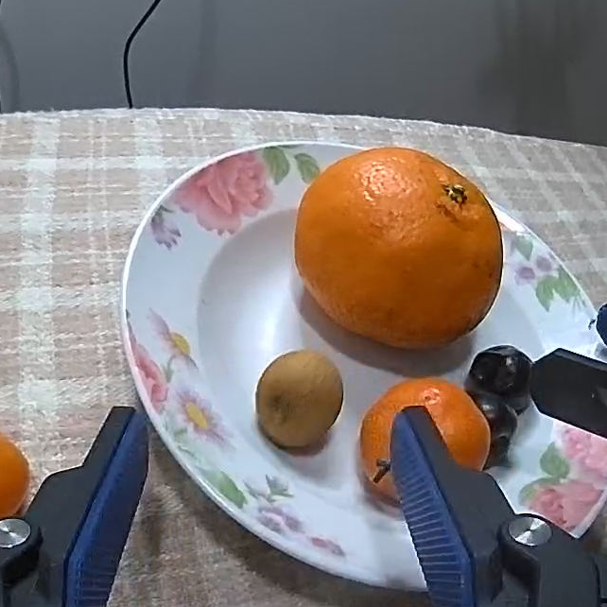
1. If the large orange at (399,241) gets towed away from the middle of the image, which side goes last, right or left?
left
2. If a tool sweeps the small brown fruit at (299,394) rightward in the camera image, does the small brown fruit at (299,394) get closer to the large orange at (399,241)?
yes
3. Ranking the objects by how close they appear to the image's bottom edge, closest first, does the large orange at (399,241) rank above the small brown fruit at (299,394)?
no
